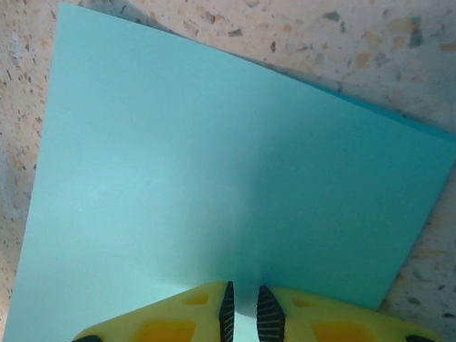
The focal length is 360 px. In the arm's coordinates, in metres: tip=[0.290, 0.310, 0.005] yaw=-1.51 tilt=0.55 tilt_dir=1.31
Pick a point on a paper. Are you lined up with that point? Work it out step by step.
Paper: pixel (194, 166)
Spot straight below the gripper: (252, 298)
Error right in the picture ≈ -0.013 m
Error up in the picture ≈ 0.035 m
Picture right, in the arm's axes = (cos(yaw), sin(yaw)) = (cos(-1.51), sin(-1.51)) = (0.061, -0.998)
Picture up, in the arm's axes = (-sin(yaw), cos(yaw)) = (0.998, 0.061)
Move = error right * picture right + error up * picture up = -0.013 * (0.061, -0.998) + 0.035 * (0.998, 0.061) = (0.034, 0.015) m
Target = tip + move = (0.290, 0.310) + (0.034, 0.015) = (0.324, 0.325) m
Length of the move = sqrt(0.034^2 + 0.015^2) = 0.037 m
Lined up (within 0.02 m)? 0.037 >= 0.02, so no
